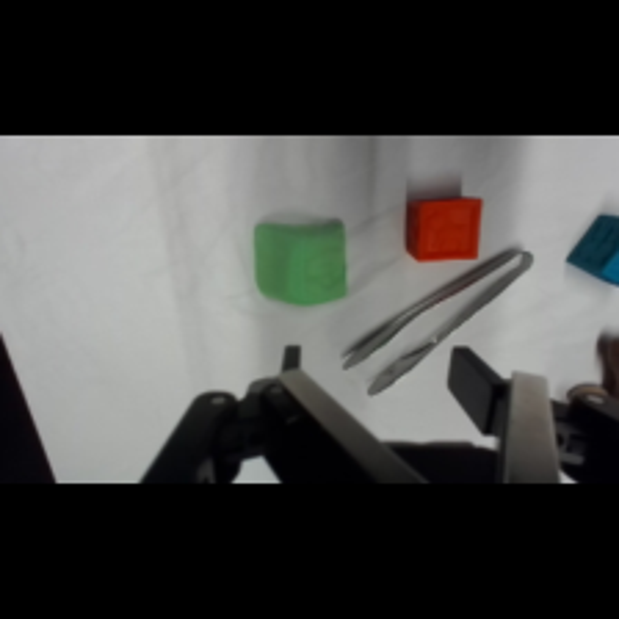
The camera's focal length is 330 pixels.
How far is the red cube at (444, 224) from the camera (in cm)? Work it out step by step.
Actual size ≈ 5.5 cm
Edge pixels: (444, 200), (444, 261)
Apparent size = 261 - 200 = 61 px
Distance = focal length * actual size / apparent size = 330 * 5.5 / 61 = 29.8 cm
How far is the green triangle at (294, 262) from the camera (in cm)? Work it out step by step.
Actual size ≈ 9.4 cm
Edge pixels: (255, 262), (344, 262)
Apparent size = 344 - 255 = 89 px
Distance = focal length * actual size / apparent size = 330 * 9.4 / 89 = 34.9 cm
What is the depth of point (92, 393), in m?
0.445
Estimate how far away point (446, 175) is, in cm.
34.0
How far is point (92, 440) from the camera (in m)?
0.470
